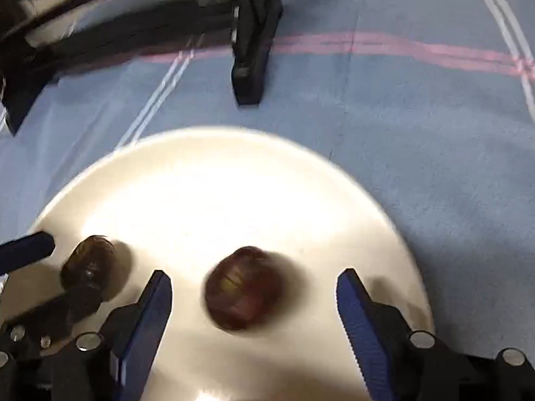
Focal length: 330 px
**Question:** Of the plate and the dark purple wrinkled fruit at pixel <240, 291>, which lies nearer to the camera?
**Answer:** the dark purple wrinkled fruit

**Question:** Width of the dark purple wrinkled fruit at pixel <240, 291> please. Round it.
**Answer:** 4 centimeters

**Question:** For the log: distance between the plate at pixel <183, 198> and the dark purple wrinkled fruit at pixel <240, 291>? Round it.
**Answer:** 8 centimeters

